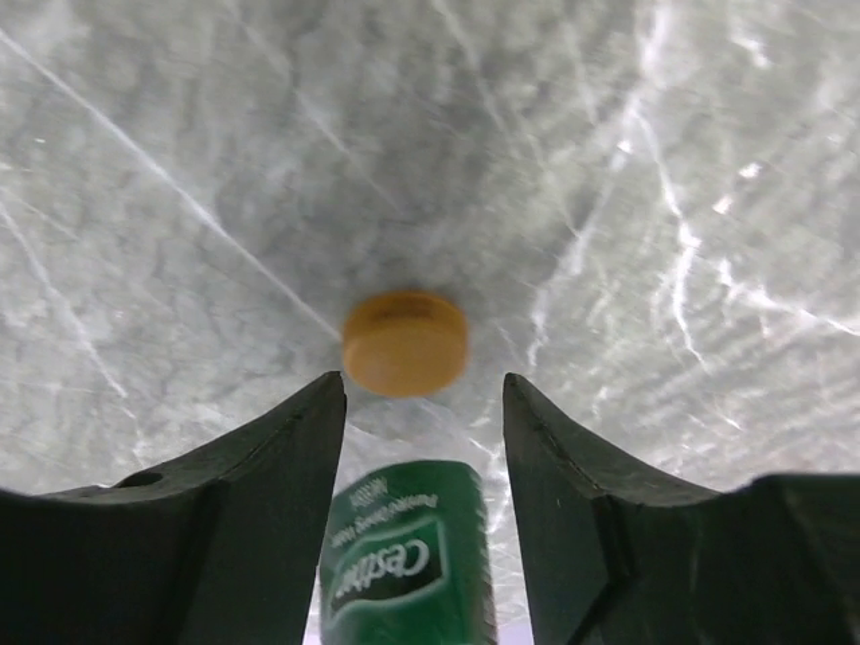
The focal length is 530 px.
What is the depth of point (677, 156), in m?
0.128
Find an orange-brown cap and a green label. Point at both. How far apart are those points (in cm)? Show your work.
Orange-brown cap: pixel (405, 336), depth ≈ 15.6 cm
Green label: pixel (405, 567), depth ≈ 14.9 cm
Difference across the image ≈ 6.5 cm
Depth difference = 15.6 - 14.9 = 0.7 cm
Distance = √(difference across the image² + depth difference²) = √(6.5² + 0.7²) = 6.5 cm
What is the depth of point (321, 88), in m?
0.110
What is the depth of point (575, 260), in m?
0.152
